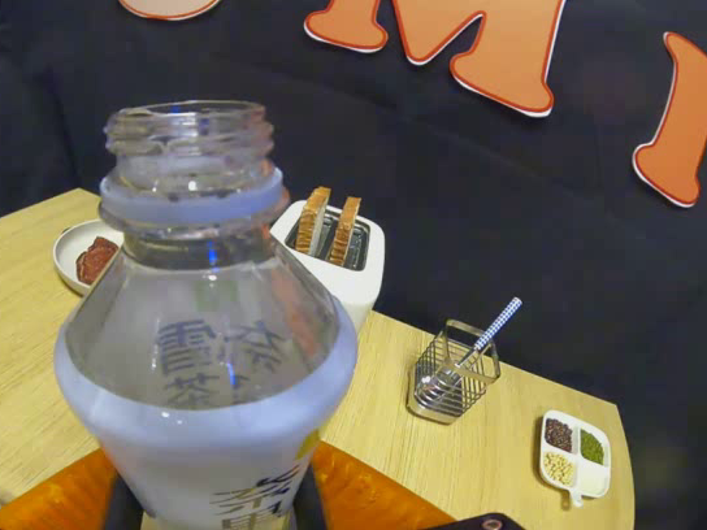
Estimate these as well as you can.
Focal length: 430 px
Q: does the surface at (360,233) sit further than 21 centimetres away from the lens
Format: JSON
A: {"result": true}
Q: What is the depth value of the surface at (179,387) in cm? A rough figure will do. Format: JSON
A: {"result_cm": 6}
Q: Is the surface at (35,325) out past 20 centimetres from the camera? Format: JSON
A: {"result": true}
Q: What's the distance from my viewpoint to the white toaster at (358,286) in cm? A rough figure will do. Format: JSON
A: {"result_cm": 38}
Q: Need depth of the small dish at (86,256) from the camera. In cm, please. A rough figure will do. Format: JSON
A: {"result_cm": 49}
